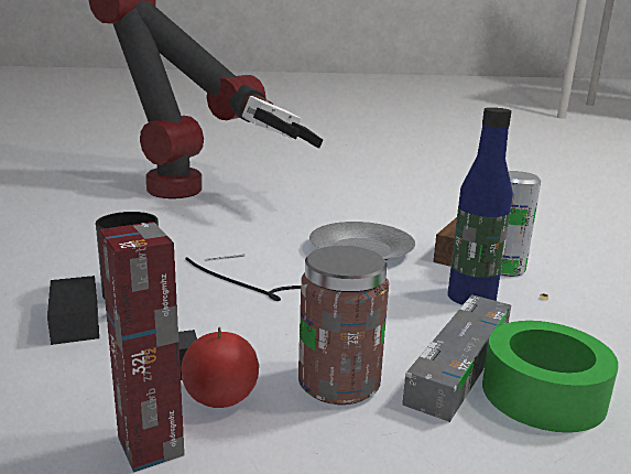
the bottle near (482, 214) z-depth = 72 centimeters
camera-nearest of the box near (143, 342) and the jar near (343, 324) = the box
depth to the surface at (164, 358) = 46 centimeters
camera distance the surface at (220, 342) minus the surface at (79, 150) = -87 centimeters
